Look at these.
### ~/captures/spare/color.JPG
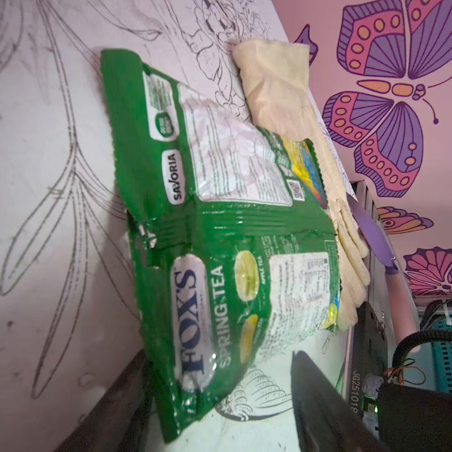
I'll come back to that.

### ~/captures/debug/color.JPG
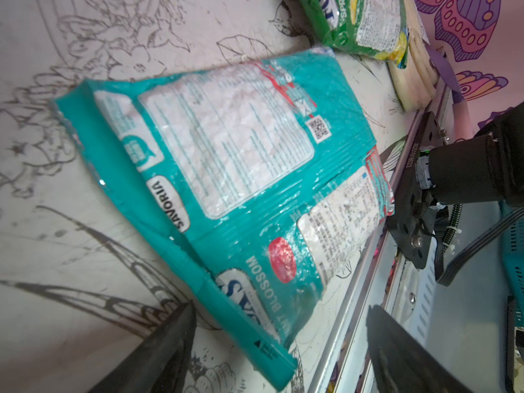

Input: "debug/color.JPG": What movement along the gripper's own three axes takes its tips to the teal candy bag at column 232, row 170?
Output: Left by 2.0 cm, up by 5.6 cm, forward by 2.0 cm
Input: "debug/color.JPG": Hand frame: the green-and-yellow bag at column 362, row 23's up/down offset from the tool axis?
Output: Up by 12.0 cm
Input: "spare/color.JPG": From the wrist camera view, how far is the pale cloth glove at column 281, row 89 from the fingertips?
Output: 21.1 cm
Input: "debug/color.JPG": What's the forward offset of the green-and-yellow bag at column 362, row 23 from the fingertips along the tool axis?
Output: 13.8 cm
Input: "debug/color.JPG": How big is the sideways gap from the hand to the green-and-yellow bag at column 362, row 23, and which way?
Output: Right by 6.1 cm
